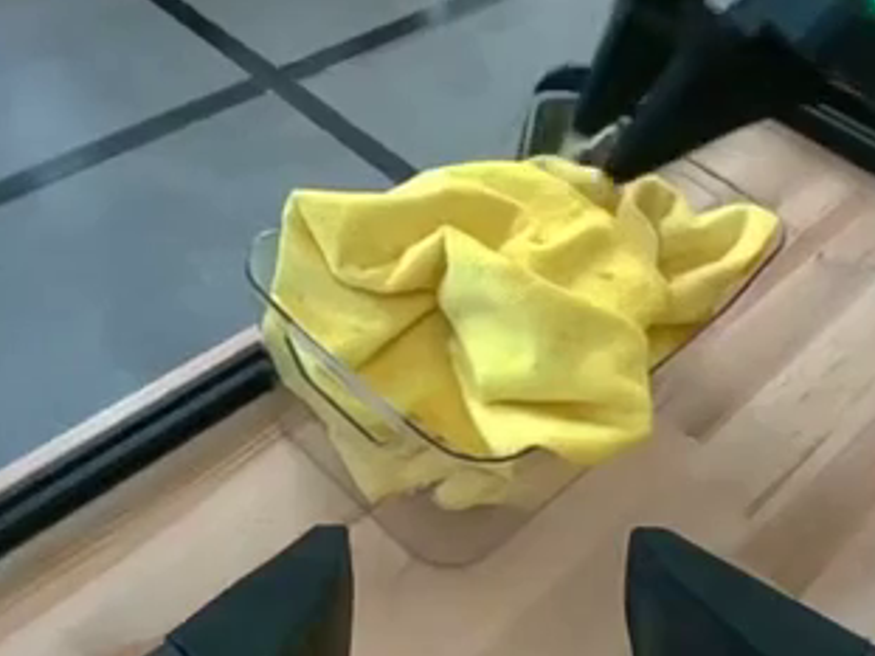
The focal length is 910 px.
<question>How broad is the yellow towel? A rough figure will do. Write numbers in words.</question>
<answer>two hundred twenty-nine millimetres</answer>
